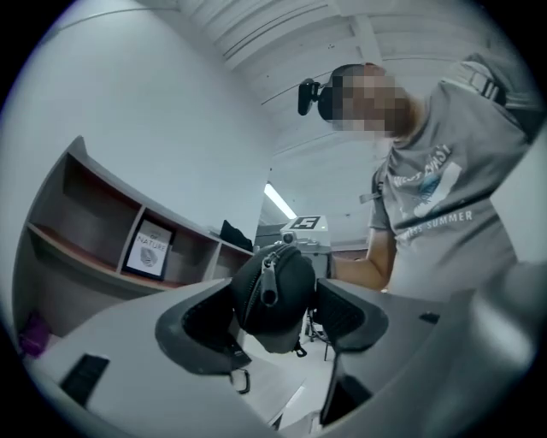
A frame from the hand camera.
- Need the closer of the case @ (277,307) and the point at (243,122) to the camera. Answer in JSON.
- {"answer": "case @ (277,307)"}
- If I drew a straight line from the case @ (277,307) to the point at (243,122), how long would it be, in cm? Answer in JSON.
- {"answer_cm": 122.3}
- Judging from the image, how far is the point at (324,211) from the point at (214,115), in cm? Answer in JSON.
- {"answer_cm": 308.6}
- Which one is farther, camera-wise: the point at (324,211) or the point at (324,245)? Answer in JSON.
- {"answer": "point at (324,211)"}
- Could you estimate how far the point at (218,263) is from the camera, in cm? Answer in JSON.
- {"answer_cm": 61.4}
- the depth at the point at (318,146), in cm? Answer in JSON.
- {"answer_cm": 170.9}
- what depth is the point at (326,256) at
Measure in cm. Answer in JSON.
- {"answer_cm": 19.4}
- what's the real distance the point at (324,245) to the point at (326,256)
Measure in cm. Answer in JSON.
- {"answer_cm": 1.8}
